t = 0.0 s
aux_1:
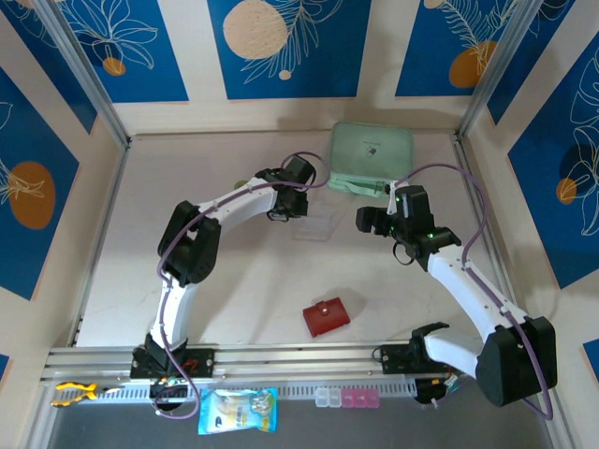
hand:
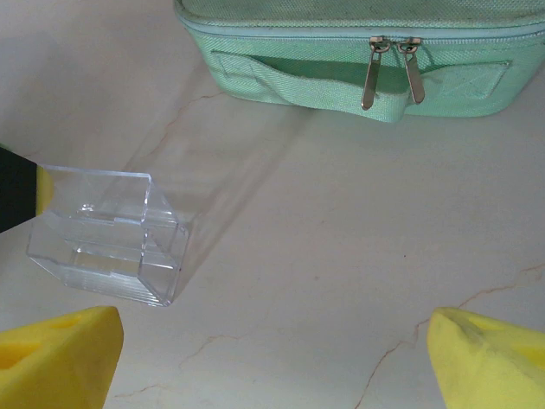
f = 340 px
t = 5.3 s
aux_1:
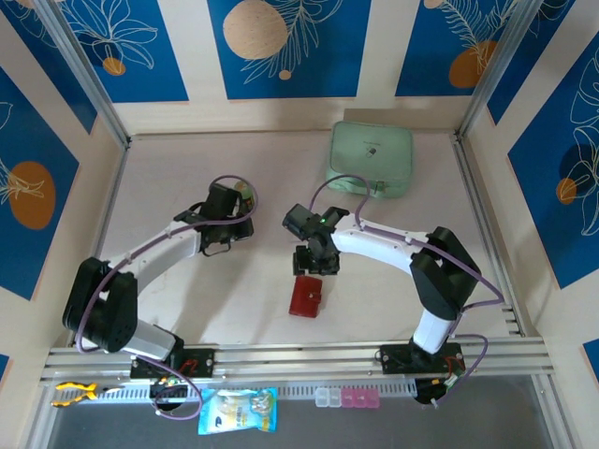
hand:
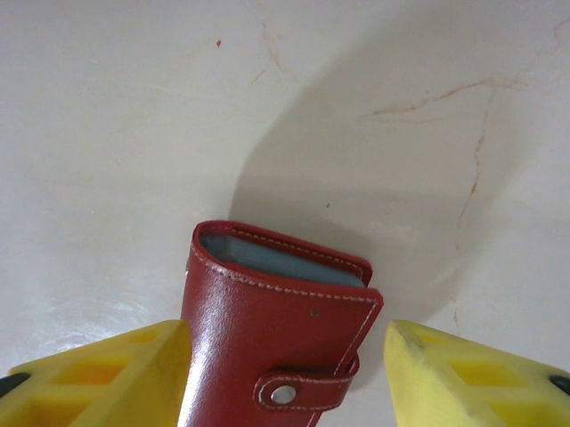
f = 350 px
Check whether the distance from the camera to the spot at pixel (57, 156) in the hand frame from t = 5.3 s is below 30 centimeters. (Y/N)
Y
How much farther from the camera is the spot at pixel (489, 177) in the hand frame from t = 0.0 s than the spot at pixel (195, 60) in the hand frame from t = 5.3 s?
11.6 centimeters
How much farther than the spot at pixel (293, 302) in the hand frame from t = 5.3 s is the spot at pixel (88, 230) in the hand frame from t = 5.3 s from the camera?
3.9 centimeters
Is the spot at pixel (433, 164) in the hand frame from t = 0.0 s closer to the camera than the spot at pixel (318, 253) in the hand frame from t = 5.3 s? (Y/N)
N
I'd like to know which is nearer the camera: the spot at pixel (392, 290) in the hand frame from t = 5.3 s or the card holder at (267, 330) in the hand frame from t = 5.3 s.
The card holder at (267, 330) in the hand frame from t = 5.3 s
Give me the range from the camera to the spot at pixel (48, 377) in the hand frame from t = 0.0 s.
6.5 centimeters
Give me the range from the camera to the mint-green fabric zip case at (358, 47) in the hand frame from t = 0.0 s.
20.5 centimeters
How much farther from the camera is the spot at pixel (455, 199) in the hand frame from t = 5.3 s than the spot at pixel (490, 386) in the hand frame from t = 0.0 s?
5.5 centimeters
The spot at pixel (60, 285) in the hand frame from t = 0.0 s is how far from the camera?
28.6 centimeters
